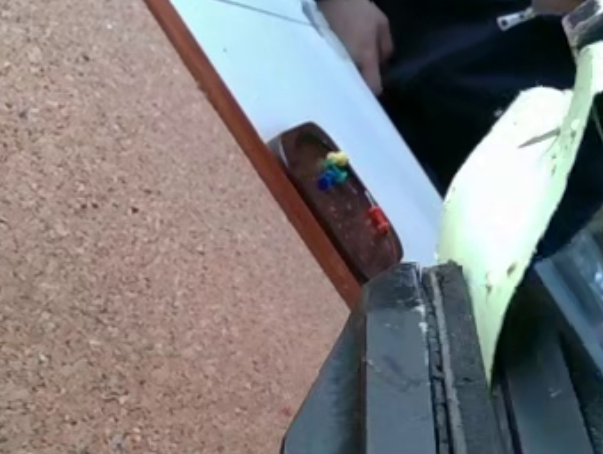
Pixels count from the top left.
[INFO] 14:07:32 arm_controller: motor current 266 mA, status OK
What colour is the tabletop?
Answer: white
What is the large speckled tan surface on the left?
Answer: a cork board
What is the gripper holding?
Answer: The gripper is holding a pale green piece of paper.
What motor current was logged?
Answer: 266 mA
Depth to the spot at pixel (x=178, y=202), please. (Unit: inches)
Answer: About 8.8 inches.
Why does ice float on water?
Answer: Ice floats because it is less dense than liquid water.
